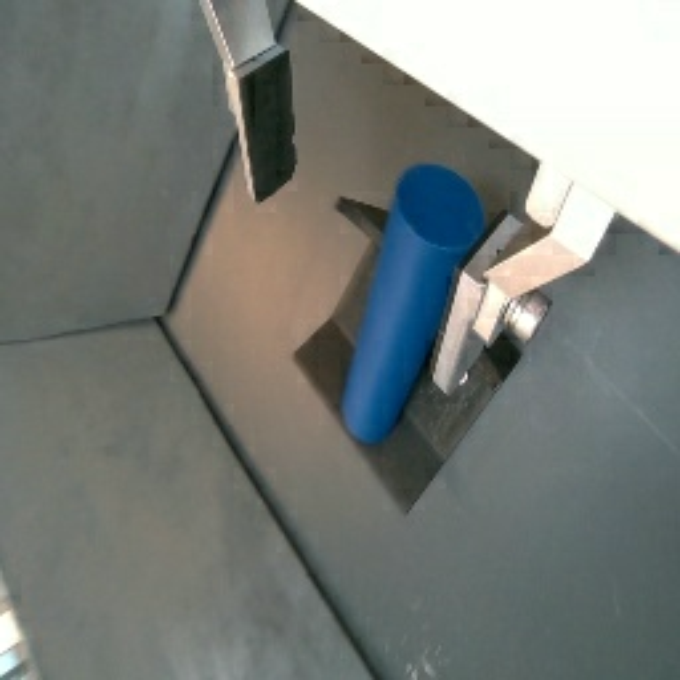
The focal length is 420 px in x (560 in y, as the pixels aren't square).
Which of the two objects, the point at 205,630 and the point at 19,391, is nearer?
the point at 205,630

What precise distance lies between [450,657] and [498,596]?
0.06 metres

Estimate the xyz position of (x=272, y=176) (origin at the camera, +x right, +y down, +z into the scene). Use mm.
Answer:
(-24, -48, 162)

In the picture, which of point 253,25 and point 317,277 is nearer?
point 253,25

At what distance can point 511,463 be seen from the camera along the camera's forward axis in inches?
10.90

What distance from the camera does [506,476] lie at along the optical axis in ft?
0.92

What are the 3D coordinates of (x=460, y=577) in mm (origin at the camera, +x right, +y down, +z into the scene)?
(94, 131, 301)

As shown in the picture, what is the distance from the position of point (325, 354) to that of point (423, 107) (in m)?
0.15

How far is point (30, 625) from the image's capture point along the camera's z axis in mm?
346

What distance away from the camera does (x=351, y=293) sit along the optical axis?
321 millimetres

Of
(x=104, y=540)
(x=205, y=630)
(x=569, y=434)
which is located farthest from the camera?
(x=104, y=540)

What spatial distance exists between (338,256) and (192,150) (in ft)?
0.52

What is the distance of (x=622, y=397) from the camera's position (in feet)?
0.79

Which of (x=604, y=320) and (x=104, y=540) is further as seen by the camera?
(x=104, y=540)

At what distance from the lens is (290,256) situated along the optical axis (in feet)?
1.17

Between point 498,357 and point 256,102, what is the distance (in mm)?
162

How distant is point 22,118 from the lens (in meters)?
0.35

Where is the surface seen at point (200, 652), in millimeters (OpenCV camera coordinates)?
(-109, 194, 340)

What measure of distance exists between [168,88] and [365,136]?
173mm

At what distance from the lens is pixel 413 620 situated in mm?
324

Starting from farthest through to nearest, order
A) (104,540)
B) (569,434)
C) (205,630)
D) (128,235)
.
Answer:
(128,235) > (104,540) > (205,630) > (569,434)

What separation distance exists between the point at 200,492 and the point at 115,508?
3.06 inches

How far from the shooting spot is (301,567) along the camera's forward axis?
14.29 inches
